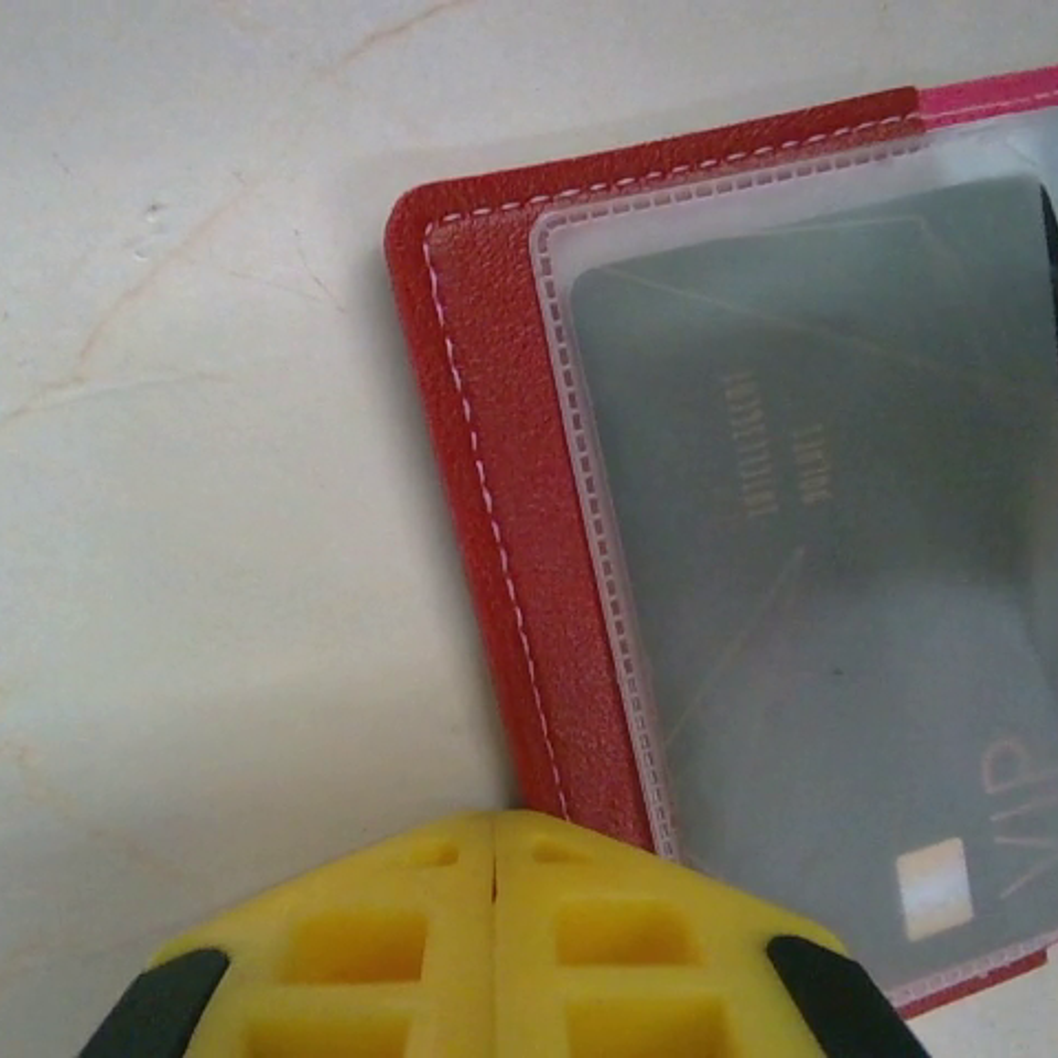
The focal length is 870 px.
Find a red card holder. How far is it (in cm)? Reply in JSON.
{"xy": [516, 486], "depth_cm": 8.4}
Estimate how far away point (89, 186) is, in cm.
7.6
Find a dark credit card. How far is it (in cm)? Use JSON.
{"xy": [836, 552], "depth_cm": 9.1}
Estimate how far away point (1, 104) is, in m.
0.07
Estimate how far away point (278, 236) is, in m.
0.08
